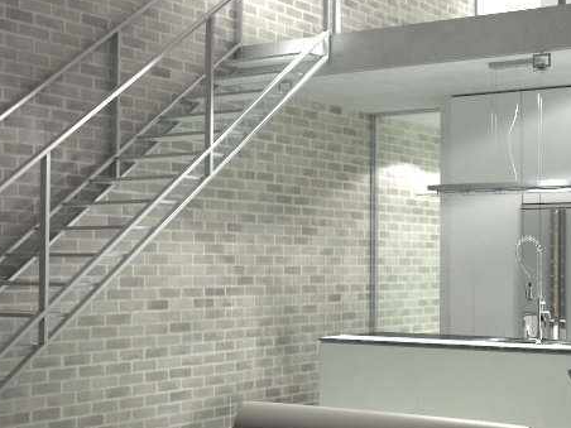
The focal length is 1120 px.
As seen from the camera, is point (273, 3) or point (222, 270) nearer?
point (222, 270)

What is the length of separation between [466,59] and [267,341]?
3.01 metres

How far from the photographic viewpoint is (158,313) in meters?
8.41

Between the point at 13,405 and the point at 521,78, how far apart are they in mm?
4599

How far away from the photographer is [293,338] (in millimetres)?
9836

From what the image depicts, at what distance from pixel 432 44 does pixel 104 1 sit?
238 cm

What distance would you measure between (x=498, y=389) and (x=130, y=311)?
2698 millimetres

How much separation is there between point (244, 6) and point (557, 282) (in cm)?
344

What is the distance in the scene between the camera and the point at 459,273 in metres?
9.64

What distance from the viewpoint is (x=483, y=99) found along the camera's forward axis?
958cm

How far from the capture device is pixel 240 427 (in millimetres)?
6438

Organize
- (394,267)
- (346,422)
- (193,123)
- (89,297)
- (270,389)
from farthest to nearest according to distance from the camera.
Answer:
(394,267) > (270,389) > (193,123) > (89,297) > (346,422)

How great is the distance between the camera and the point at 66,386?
25.1 feet

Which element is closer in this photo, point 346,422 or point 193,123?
point 346,422

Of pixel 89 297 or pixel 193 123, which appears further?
pixel 193 123

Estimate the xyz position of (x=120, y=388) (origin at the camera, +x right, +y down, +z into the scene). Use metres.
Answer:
(-1.18, 1.25, 8.06)

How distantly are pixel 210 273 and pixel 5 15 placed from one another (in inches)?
105

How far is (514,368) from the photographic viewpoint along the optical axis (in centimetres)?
729

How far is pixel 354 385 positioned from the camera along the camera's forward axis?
800 centimetres

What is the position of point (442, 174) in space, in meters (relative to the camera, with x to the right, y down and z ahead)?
(1.38, -0.34, 9.78)

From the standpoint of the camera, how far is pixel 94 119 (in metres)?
7.91

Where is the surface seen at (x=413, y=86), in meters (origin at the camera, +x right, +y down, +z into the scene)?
(1.07, -1.06, 9.32)

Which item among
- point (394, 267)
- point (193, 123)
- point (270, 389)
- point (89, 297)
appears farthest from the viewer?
point (394, 267)
